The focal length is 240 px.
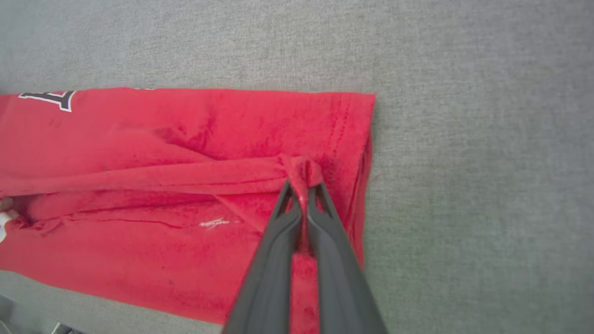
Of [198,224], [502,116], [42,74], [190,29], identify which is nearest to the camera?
[502,116]

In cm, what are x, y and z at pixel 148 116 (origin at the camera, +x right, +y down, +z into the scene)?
(-10.4, -3.6, 16.9)

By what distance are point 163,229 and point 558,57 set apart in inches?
9.49

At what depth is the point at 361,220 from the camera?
0.415 feet

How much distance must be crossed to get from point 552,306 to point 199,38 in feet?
0.840

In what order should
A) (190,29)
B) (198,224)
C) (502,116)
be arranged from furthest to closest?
(190,29)
(198,224)
(502,116)

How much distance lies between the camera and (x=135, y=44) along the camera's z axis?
0.195m

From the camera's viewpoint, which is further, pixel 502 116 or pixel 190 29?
pixel 190 29

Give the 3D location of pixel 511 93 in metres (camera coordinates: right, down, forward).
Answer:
(0.107, -0.037, 0.115)

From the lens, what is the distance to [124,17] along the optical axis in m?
0.208

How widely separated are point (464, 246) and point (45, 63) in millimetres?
387

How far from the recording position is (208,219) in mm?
149

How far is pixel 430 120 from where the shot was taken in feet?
0.406

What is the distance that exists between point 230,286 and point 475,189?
0.142 meters

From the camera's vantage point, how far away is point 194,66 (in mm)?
171

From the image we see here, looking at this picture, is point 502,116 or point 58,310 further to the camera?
point 58,310

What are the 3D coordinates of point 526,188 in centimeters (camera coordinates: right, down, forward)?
(10.9, 1.0, 10.9)

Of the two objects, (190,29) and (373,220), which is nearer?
(373,220)

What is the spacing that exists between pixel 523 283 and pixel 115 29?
0.335 meters

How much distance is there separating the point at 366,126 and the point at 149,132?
0.138 m

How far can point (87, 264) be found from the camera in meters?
0.173

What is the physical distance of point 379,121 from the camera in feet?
0.428

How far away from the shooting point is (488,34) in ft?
0.400
